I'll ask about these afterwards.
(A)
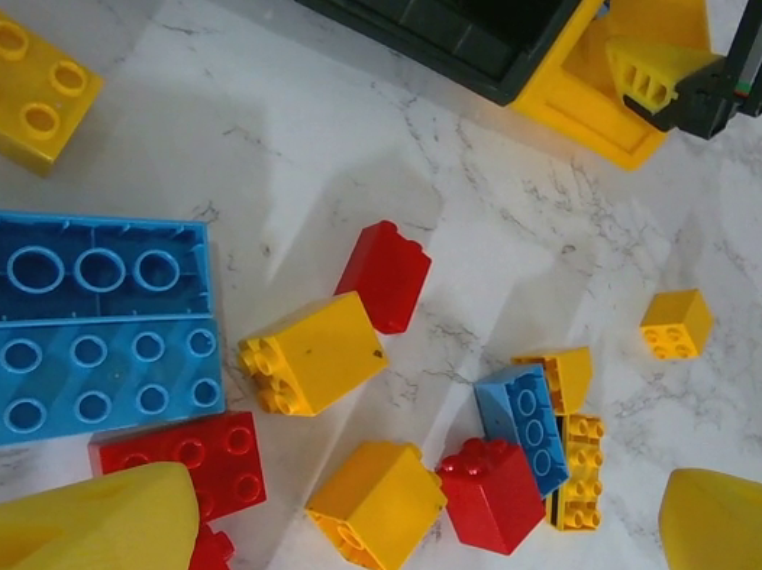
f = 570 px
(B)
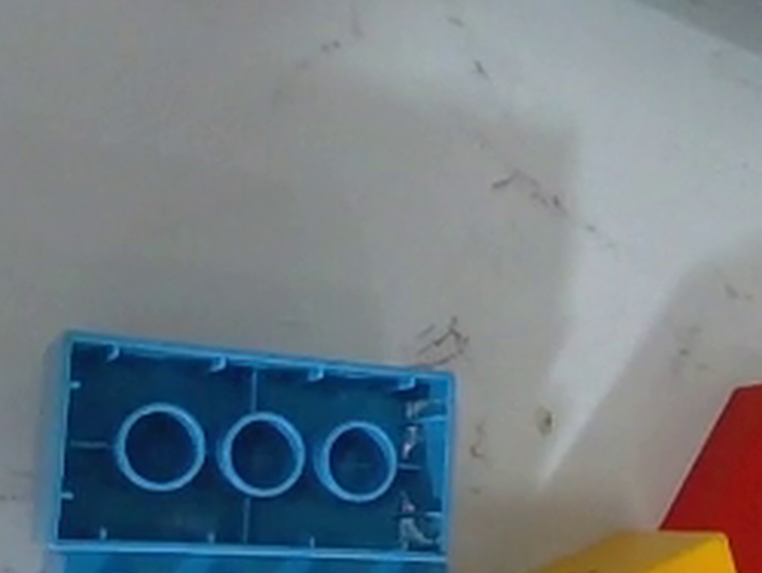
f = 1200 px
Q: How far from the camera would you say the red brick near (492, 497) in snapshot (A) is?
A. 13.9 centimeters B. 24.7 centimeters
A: B
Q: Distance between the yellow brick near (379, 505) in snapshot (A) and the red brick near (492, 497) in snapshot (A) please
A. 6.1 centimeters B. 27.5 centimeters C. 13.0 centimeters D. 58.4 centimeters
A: A
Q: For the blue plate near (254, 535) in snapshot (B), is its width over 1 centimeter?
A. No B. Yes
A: B
